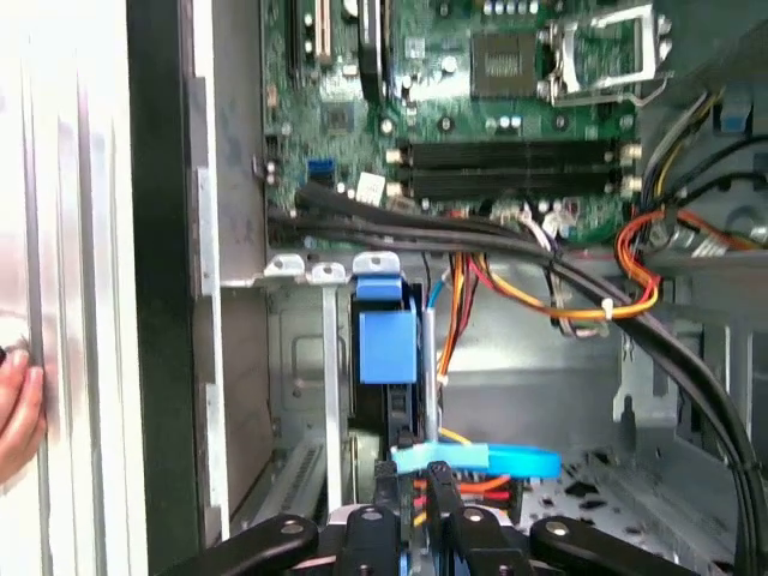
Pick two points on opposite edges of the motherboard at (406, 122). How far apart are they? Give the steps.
True span ≈ 24.3 cm
Edge pixels: (264, 122), (634, 122)
Span in the image = 634 − 264 = 370 px
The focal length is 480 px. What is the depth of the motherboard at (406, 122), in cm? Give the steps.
Distance from the camera = focal length × true span / span in the image = 480 × 24.3 / 370 = 31.5 cm
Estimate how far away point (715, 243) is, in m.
0.271
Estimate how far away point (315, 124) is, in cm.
31.3
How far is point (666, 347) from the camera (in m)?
0.224
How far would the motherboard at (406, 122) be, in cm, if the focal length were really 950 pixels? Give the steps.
Distance from the camera = focal length × true span / span in the image = 950 × 24.3 / 370 = 62.4 cm
